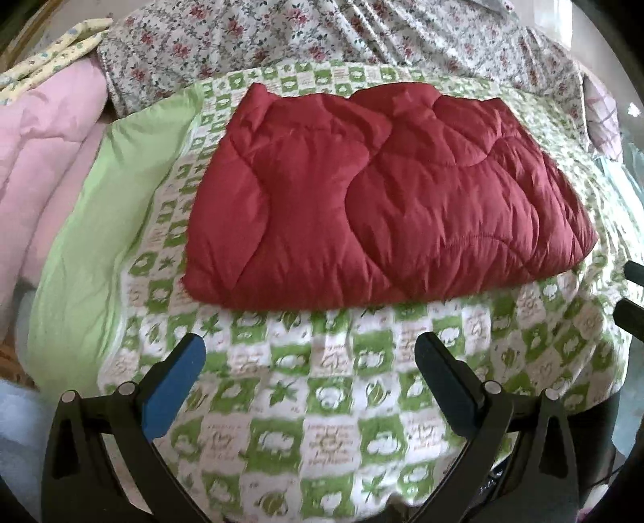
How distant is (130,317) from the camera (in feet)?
0.818

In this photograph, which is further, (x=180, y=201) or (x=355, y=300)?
(x=180, y=201)

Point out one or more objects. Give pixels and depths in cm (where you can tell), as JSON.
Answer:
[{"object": "dark red quilted padded garment", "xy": [386, 193], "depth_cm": 18.4}, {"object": "plain light-green pillow-like cushion", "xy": [100, 209], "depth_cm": 37.2}, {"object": "floral rose-print sheet", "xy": [322, 31]}, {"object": "green-and-white checked cotton blanket", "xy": [322, 402], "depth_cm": 17.7}, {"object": "pink puffy quilt", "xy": [48, 133]}]

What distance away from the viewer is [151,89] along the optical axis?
435 mm

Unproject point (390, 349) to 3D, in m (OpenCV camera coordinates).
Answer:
(0.076, 0.083, 0.219)

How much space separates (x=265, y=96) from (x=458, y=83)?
1.745ft

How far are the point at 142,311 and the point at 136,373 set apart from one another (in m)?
0.080

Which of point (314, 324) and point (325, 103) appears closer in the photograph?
point (314, 324)

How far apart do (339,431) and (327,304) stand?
0.336 ft

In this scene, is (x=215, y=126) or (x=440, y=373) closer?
(x=440, y=373)

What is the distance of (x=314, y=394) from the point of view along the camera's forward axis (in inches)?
7.19

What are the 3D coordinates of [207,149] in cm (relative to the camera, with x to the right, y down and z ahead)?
(-20.0, -21.8, 41.3)

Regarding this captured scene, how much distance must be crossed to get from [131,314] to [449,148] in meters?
0.411

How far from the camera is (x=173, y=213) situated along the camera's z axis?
0.330 meters

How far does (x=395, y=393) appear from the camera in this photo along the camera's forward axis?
190 mm

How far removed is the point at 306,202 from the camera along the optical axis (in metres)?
0.192

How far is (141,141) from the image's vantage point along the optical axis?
0.473 meters

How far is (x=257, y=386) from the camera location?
185 millimetres
